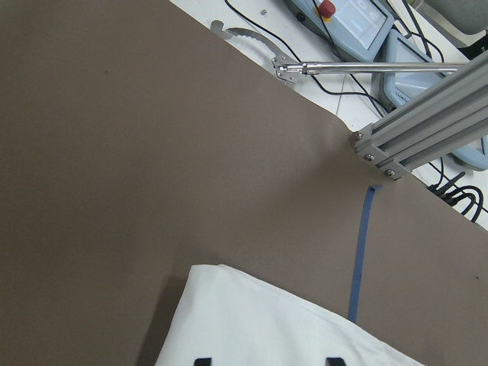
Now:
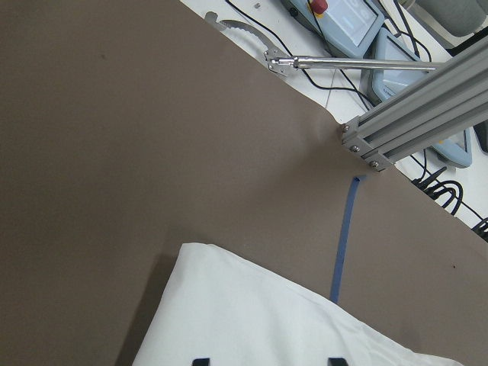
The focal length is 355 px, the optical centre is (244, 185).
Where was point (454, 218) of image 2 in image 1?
[475, 225]
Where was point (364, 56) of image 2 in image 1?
[375, 59]
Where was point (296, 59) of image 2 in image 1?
[305, 65]
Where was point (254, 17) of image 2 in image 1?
[260, 23]
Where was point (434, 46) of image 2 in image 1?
[446, 45]
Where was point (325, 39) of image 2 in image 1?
[334, 43]
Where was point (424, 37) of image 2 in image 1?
[435, 37]
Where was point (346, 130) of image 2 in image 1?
[359, 138]
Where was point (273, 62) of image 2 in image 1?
[281, 69]
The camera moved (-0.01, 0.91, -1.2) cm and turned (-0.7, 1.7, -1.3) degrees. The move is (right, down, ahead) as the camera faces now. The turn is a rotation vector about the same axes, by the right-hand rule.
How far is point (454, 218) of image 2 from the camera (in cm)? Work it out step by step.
Same point in image 1: (475, 225)
Lens distortion: small
Without the rotation = (475, 225) rotated by (0.7, -1.7, 1.3) degrees = (459, 225)
Shift in y = 225 - 218 = 7 px, too small to triangulate
Depth ≈ 49.0 cm
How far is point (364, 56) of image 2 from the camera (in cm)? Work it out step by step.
Same point in image 1: (375, 59)
Lens distortion: small
Without the rotation = (375, 59) rotated by (0.7, -1.7, 1.3) degrees = (367, 58)
Shift in x = 367 - 364 = 3 px, too small to triangulate
Depth ≈ 71.1 cm
